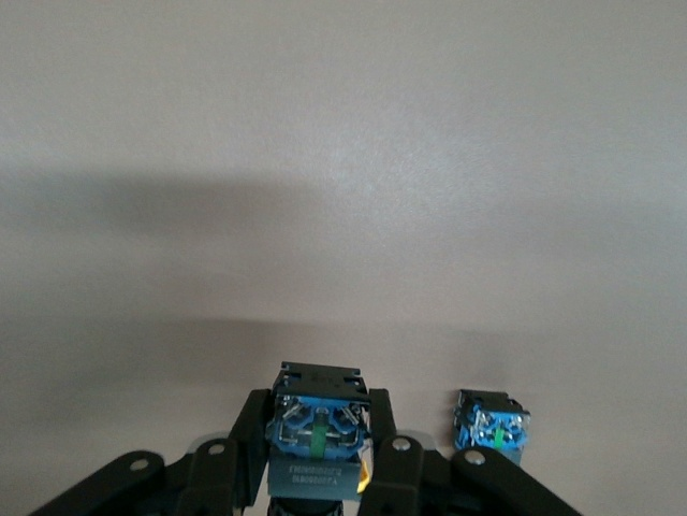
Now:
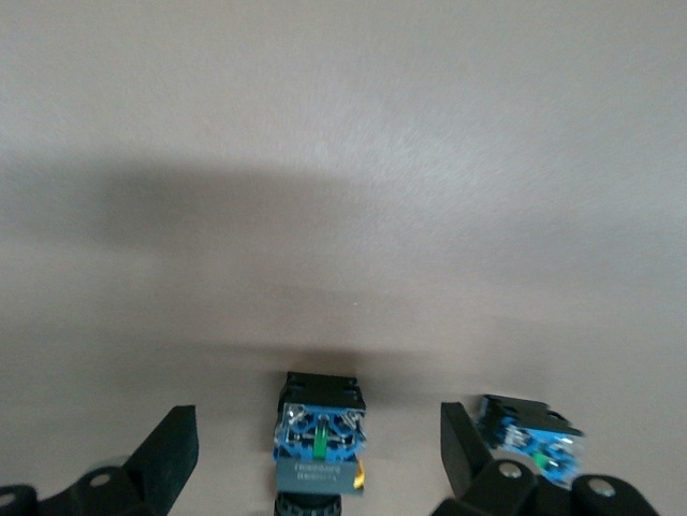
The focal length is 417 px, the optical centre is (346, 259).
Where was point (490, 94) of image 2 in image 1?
[450, 174]
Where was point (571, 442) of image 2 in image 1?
[521, 420]
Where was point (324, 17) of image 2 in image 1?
[328, 130]
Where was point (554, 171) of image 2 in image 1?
[500, 226]
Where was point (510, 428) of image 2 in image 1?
[477, 412]
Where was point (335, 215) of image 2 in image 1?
[342, 268]
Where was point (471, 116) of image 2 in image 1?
[437, 191]
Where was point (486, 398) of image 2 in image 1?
[461, 391]
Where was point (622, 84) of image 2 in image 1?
[545, 161]
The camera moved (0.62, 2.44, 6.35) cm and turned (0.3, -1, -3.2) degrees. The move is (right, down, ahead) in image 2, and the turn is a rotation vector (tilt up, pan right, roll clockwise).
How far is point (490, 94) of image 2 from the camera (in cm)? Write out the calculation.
In image 1: (450, 174)
Lens distortion: small
Corrected for the turn = (450, 174) rotated by (-0.3, 1, 3.2) degrees = (462, 182)
Shift in y = 182 - 94 = 88 px
Pixels from centre = 182 - 259 = -77 px
Depth = (focal length * move down - pixels from centre * move ahead) / shift = (417 * 2.44 - (-77) * 6.35) / 88 = (1017.48 - (-488.95)) / 88 = 1506.43 / 88 = 17.1 cm
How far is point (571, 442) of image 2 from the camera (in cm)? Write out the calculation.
In image 1: (521, 420)
Lens distortion: small
Corrected for the turn = (521, 420) rotated by (-0.3, 1, 3.2) degrees = (521, 434)
Shift in x = 521 - 571 = -50 px
Pixels from centre = 521 - 346 = 175 px
Depth = (focal length * move right - pixels from centre * move ahead) / shift = (417 * 0.62 - 175 * 6.35) / (-50) = (258.54 - 1111.25) / (-50) = -852.71 / (-50) = 17.1 cm
